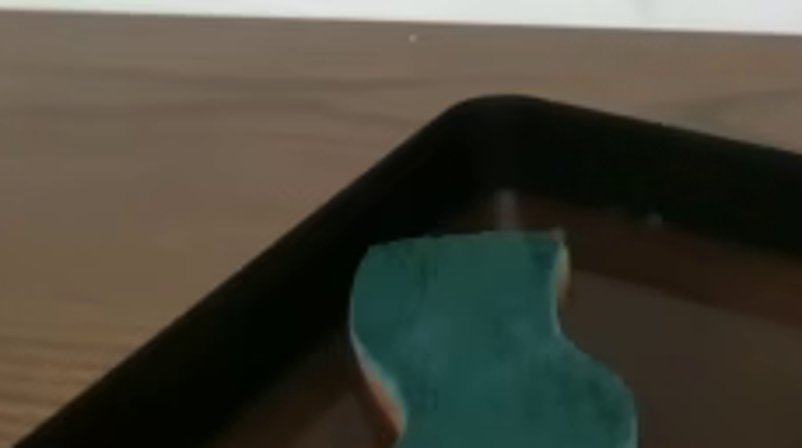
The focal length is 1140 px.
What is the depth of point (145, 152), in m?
0.51
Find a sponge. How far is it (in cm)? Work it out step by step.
Location: (495, 404)
Endpoints: (379, 403), (620, 383)
Span in pixels = √((620 - 379)² + (403 - 383)²) = 242 px
Real span ≈ 6.9 cm
Depth = focal length · real span / span in pixels = 1140 · 6.9 / 242 = 32.5 cm
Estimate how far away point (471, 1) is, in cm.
60.8
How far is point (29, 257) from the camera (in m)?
0.44
